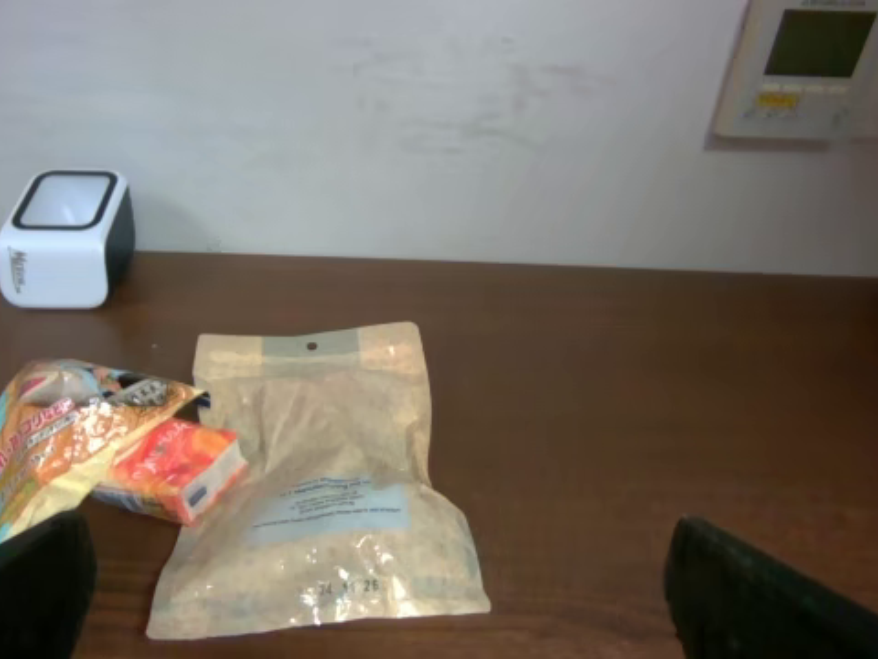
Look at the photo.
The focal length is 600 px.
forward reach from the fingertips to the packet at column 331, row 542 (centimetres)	13
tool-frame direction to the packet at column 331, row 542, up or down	down
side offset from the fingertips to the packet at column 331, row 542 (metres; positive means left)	0.02
